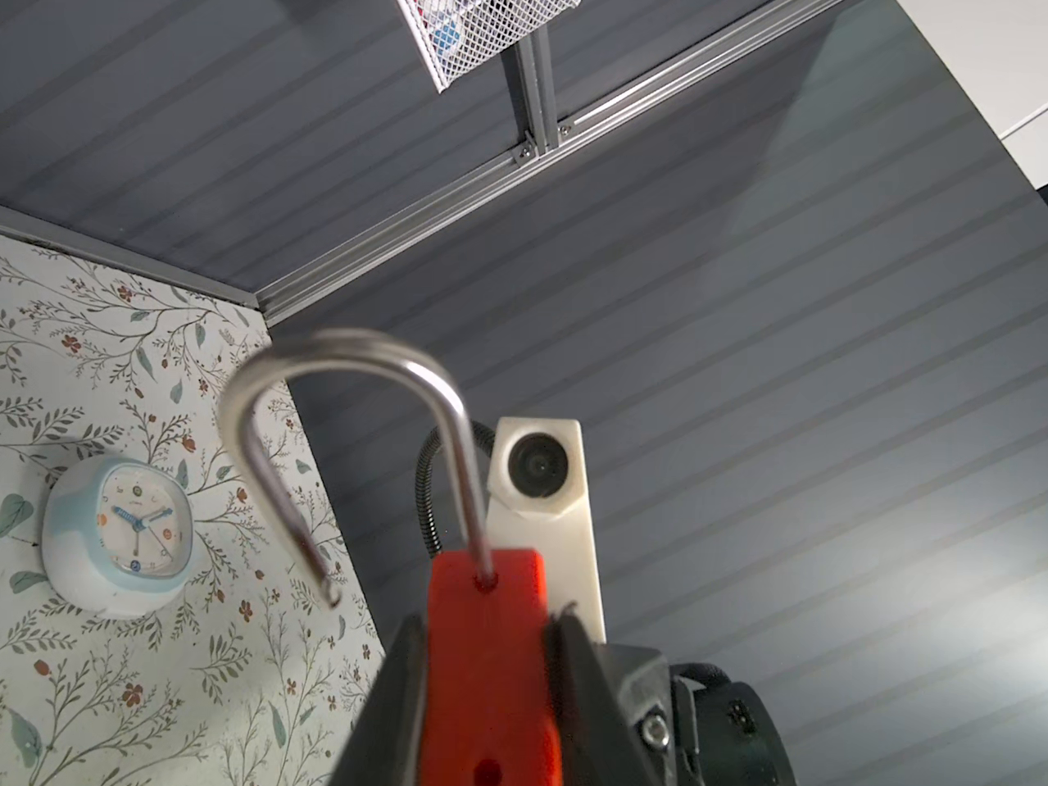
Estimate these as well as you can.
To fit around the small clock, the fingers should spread 97 millimeters.
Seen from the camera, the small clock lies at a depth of 377 millimeters.
